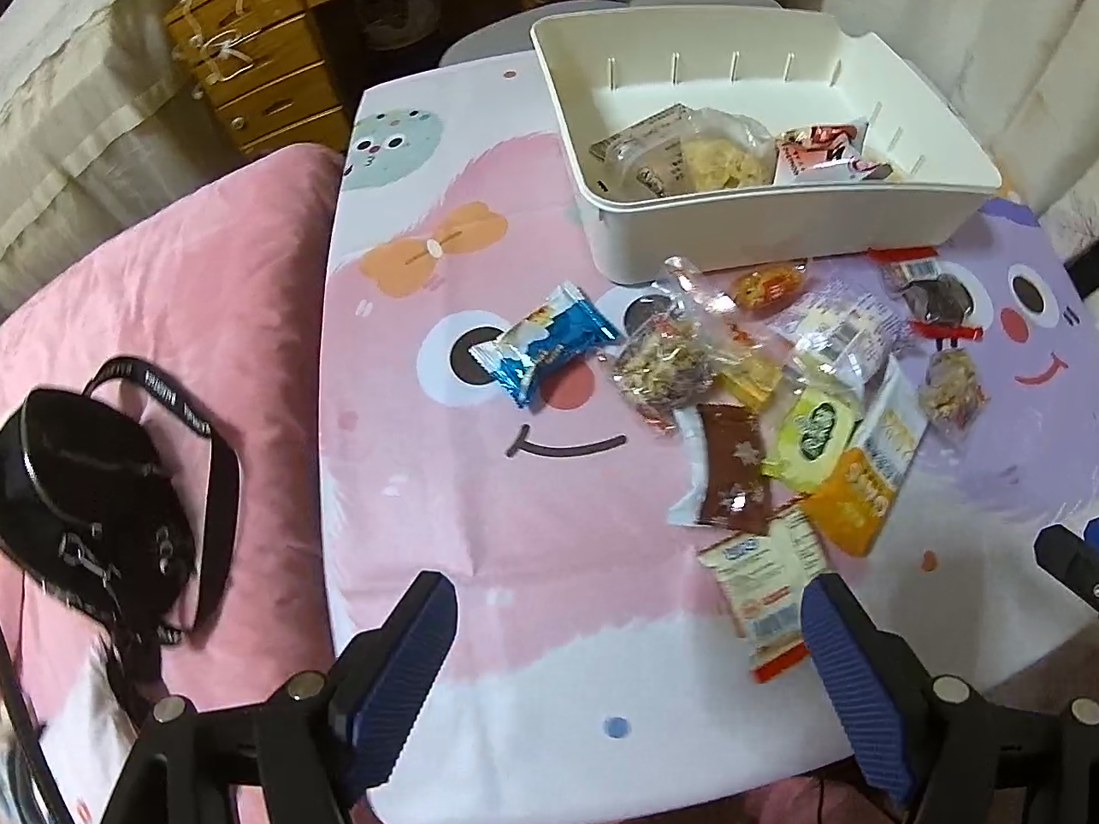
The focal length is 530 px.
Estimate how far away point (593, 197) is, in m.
0.251
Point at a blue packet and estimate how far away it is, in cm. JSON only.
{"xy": [545, 341], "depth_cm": 29.7}
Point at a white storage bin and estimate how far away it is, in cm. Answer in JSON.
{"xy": [797, 214], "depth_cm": 28.5}
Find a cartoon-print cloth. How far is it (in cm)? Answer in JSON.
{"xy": [473, 512], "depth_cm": 29.0}
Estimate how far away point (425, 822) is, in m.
0.231
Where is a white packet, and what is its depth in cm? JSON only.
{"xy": [767, 591], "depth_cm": 26.9}
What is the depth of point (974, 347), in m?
0.334
